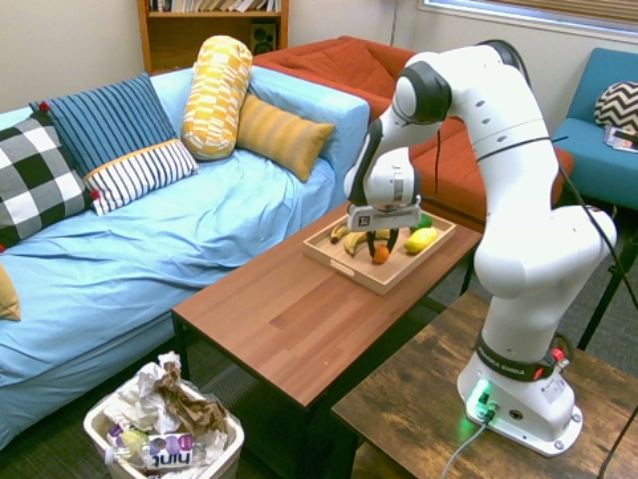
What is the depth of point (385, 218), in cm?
142.5
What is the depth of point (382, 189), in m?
1.240
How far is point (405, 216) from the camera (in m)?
1.432
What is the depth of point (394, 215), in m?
1.427
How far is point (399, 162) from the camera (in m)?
1.270
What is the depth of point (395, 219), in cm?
143.2
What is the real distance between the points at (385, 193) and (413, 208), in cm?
20.9
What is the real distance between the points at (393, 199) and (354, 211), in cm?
16.1
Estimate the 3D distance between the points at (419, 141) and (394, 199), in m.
0.192
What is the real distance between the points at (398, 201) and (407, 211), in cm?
17.3
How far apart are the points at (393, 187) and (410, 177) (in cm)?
4.9
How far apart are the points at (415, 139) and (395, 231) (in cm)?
41.1
